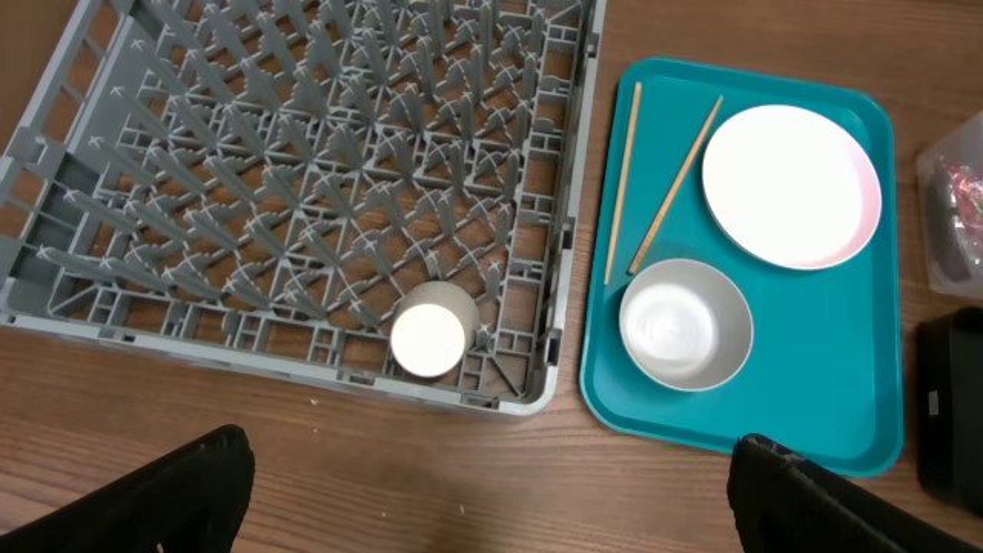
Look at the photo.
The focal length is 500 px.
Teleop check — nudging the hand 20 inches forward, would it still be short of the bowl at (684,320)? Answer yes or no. no
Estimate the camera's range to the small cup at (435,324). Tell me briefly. I'd say 14.7 inches.
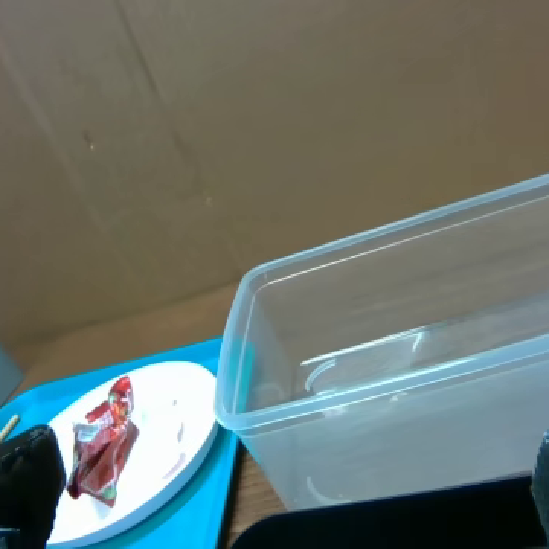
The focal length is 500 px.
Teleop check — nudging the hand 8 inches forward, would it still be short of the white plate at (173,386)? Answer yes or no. yes
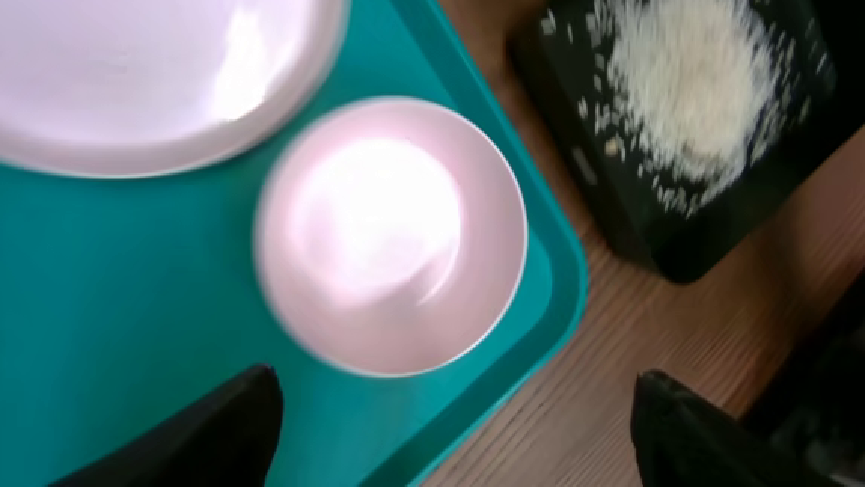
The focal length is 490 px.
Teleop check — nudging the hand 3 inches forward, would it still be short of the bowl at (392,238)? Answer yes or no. yes
